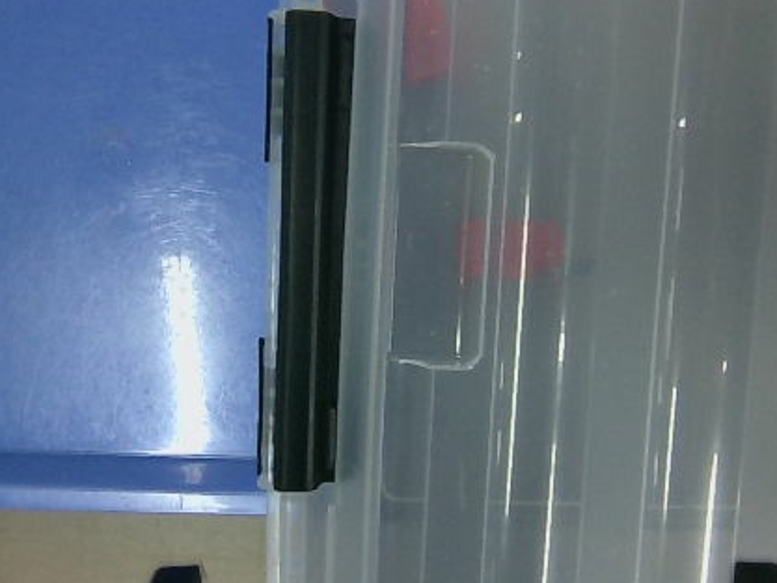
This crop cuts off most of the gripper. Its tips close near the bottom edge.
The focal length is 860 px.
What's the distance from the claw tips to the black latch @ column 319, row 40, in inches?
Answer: Looks like 8.2 inches.
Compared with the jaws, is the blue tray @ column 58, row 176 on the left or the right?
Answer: Hmm, left.
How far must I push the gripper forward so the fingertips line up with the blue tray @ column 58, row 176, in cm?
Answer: Around 33.1 centimeters to go.
